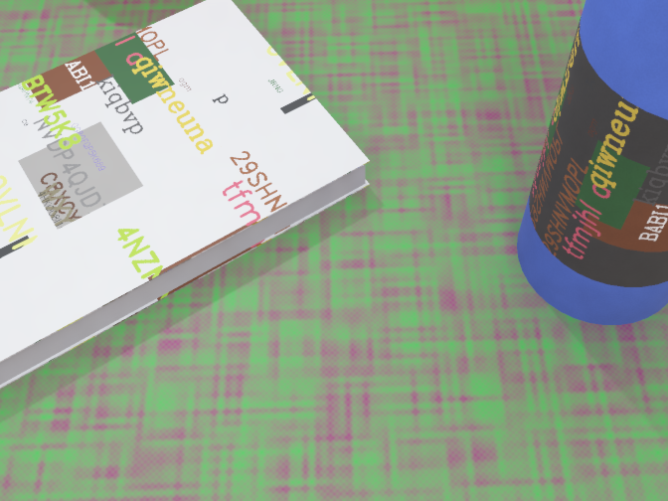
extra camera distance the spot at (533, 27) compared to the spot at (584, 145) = 20.3 centimetres
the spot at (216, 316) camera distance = 43.4 centimetres
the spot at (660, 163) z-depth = 31.3 centimetres
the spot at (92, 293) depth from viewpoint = 41.7 centimetres
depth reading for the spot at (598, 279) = 39.0 centimetres
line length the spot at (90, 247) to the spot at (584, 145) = 25.0 centimetres
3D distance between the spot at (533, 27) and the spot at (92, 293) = 32.3 centimetres
